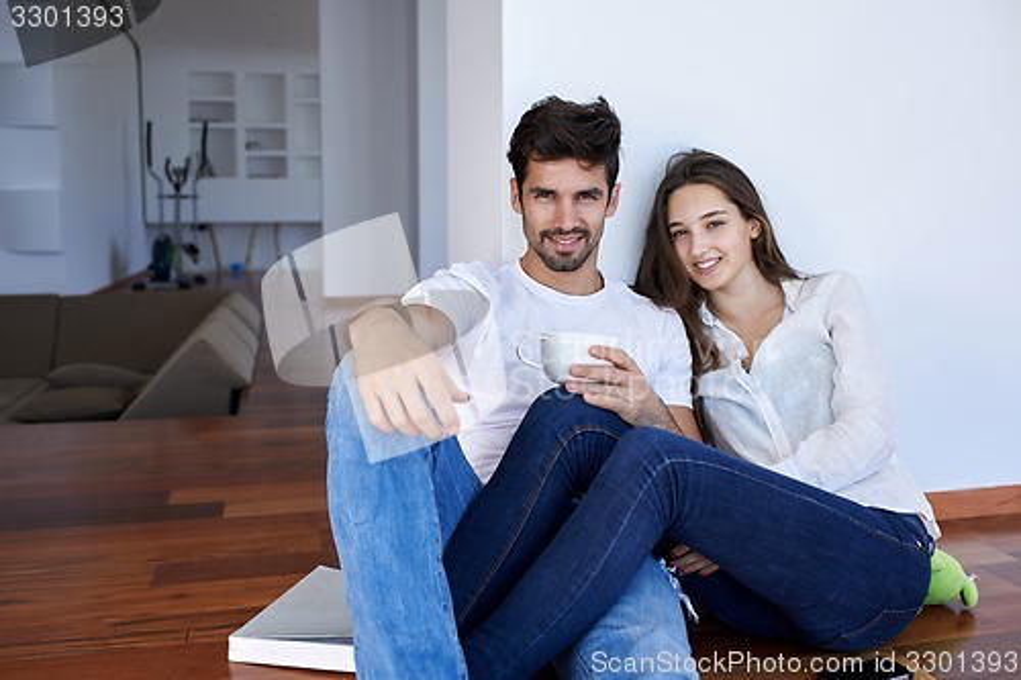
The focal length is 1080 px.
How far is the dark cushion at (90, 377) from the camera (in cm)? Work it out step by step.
Opposite edges: (46, 375), (147, 379)
Actual size: about 40.6 cm
Apparent size = sqrt((147 - 46)^2 + (379 - 375)^2) = 101 px
Depth = focal length * actual size / apparent size = 1080 * 40.6 / 101 = 434.1 cm
